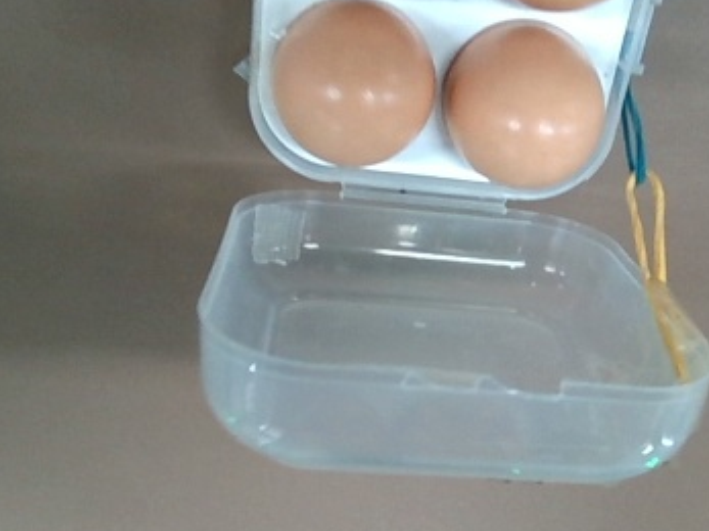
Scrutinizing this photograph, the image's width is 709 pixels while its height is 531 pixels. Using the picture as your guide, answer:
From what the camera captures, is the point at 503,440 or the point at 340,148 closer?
the point at 503,440

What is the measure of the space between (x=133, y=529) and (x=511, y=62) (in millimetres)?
251

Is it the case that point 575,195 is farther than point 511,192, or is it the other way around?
point 575,195

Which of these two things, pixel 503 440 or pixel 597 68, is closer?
pixel 503 440

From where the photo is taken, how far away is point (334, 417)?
0.143 meters

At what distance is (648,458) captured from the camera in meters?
0.149

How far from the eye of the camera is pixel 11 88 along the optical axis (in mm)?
249

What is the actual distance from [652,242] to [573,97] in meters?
0.099

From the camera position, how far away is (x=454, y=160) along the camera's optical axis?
21.6 centimetres

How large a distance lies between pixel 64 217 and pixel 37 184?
0.013 metres

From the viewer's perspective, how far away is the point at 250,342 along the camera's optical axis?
7.43 inches

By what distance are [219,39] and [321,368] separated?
0.138 m

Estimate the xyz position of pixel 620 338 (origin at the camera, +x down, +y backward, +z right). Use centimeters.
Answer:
(1.9, -20.1, 6.9)

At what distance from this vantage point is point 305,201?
22.1 cm

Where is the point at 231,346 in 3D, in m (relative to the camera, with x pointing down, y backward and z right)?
(0.014, -0.141, -0.021)

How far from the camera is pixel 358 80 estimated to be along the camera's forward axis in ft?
0.630

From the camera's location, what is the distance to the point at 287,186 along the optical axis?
26.6 centimetres

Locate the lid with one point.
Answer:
(450, 362)
